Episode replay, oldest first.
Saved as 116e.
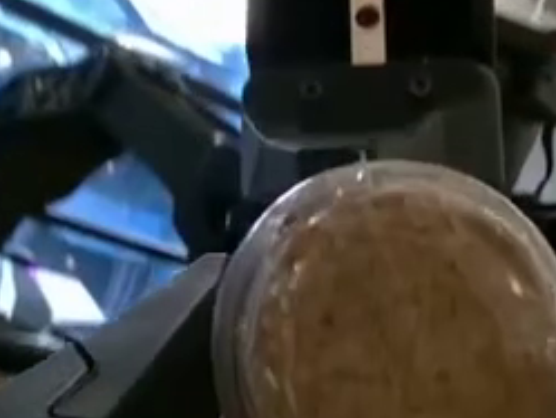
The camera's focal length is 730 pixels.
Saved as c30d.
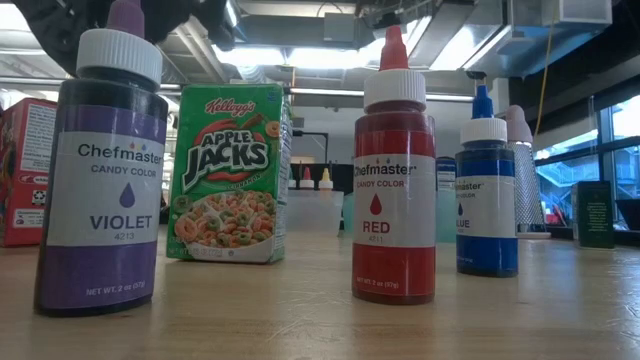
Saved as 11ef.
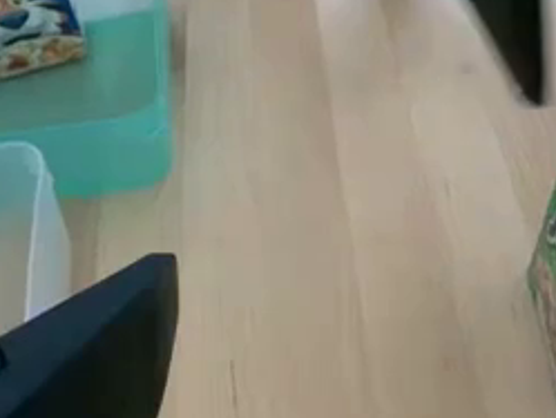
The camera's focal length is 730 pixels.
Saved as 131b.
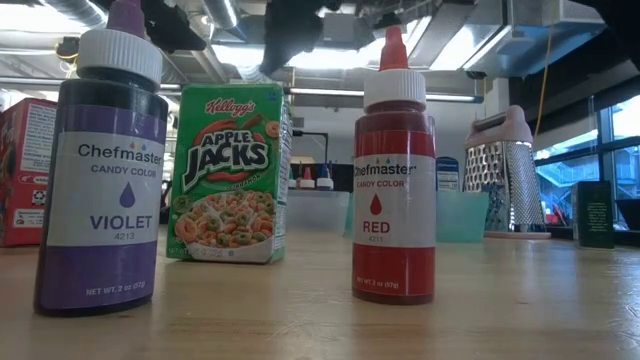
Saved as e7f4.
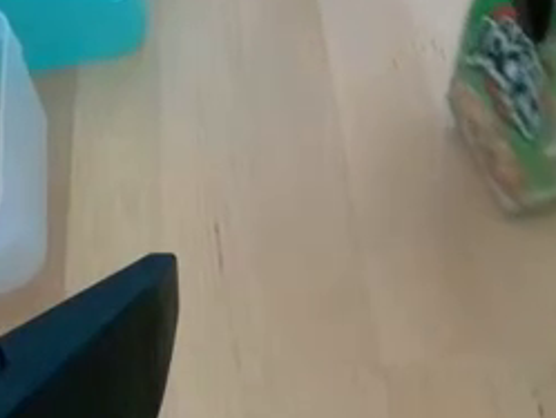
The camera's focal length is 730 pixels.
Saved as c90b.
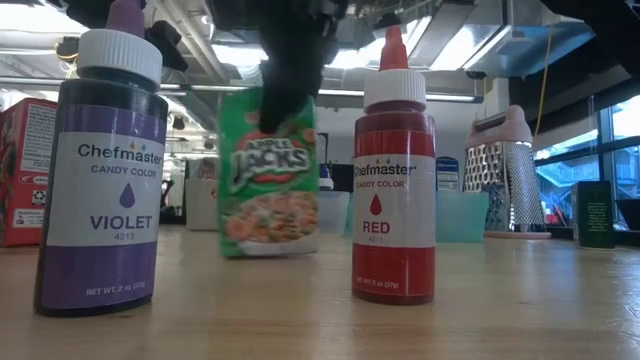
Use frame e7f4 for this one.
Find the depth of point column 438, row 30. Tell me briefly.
It's roughly 39.1 cm from the lens.
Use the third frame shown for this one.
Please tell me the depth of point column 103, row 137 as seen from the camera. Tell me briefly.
The depth is 38.4 cm.
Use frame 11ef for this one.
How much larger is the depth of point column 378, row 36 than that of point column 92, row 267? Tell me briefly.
Just about 8.7 cm.
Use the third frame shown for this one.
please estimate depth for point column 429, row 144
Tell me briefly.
It's about 42.8 cm away.
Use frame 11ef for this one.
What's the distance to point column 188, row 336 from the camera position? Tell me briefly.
Close to 37.0 cm.
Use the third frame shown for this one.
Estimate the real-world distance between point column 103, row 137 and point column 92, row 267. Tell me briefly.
I'd say 7.2 cm.
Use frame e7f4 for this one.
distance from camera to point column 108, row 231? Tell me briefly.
Around 35.3 cm.
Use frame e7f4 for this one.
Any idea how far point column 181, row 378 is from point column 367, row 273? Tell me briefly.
Estimated: 9.3 cm.
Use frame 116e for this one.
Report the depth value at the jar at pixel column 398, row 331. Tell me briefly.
Its depth is about 7.9 cm.
